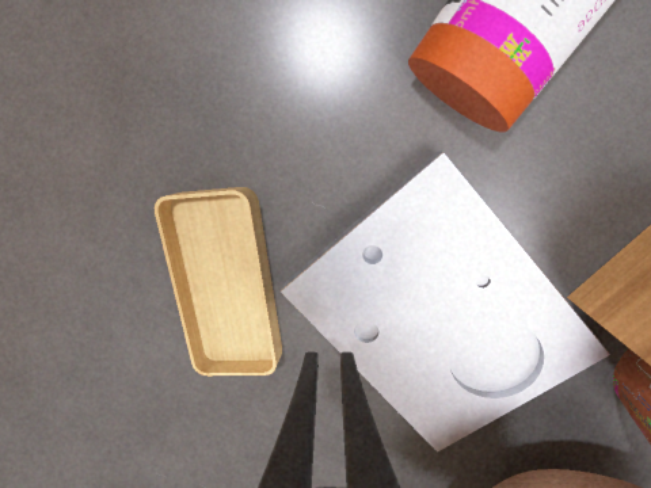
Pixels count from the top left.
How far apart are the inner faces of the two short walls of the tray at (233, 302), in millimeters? 117mm
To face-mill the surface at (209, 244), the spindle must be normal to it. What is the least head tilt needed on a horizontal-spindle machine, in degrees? 90°
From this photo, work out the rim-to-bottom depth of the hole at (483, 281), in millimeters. 4mm
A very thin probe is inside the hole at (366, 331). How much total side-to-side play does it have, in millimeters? 15mm
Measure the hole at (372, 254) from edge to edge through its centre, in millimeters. 11mm
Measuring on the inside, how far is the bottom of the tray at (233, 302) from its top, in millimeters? 13mm
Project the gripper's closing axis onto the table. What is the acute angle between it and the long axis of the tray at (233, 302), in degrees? 84°
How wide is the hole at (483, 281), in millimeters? 8mm
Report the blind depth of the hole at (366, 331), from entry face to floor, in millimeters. 4mm
